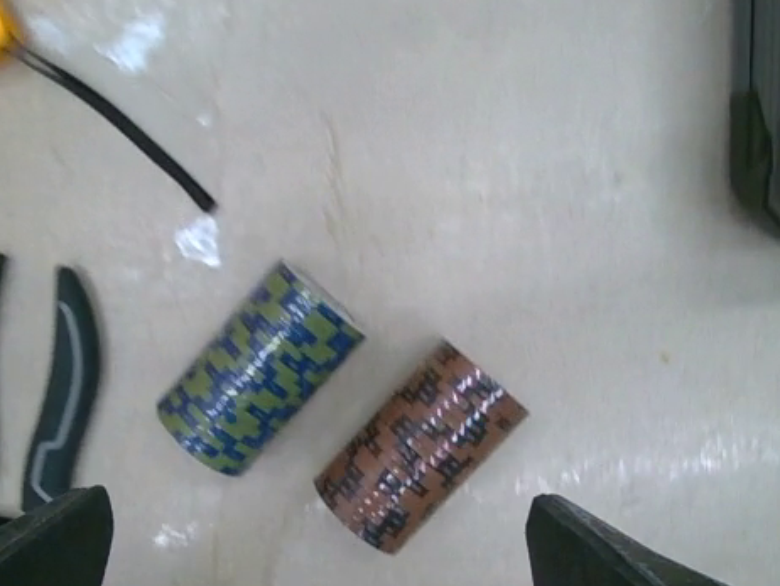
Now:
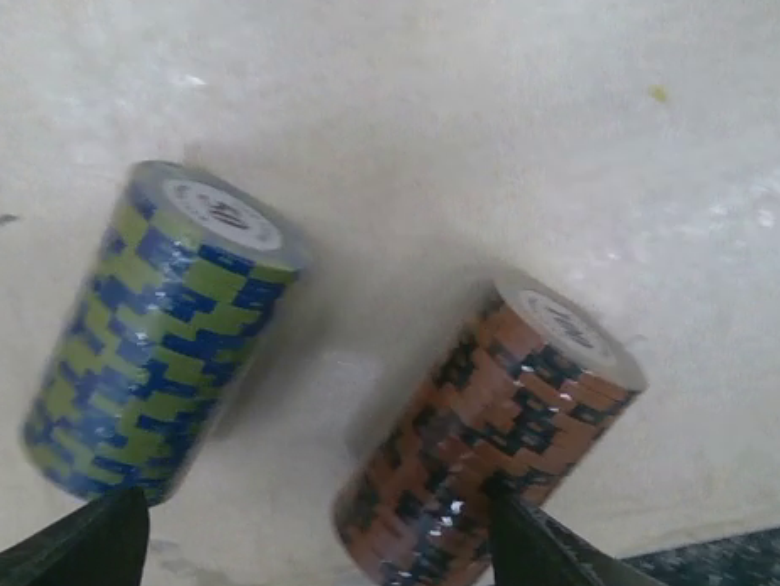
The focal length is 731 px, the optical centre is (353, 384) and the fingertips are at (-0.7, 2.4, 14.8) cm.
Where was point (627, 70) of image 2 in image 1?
[648, 340]
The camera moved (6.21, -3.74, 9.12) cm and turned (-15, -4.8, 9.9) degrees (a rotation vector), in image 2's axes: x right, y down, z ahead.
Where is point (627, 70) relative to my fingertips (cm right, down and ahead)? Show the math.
Same point in image 1: (648, 340)
Lens distortion: small
Without the rotation = (648, 340) rotated by (15, 4.8, -9.9) degrees = (713, 72)
Shift in x = 713 - 627 = 86 px
Pixels from centre = 713 - 353 = 360 px
Depth = (focal length * move right - pixels from centre * move ahead) / shift = (731 * 6.21 - 360 * 9.12) / 86 = (4539.51 - 3283.2) / 86 = 1256.31 / 86 = 14.6 cm
Right of the camera = (x - centre x) * depth / focal length = (627 - 353) * 14.6 / 731 = 5.5 cm
Down from the camera = (y - centre y) * depth / focal length = (70 - 384) * 14.6 / 731 = -6.3 cm
From the fingertips = (right, down, depth) - fingertips = (5.5, -6.3, 14.6) - (-0.7, 2.4, 14.8) = (6.2, -8.7, -0.2) cm
Between the fingers? no
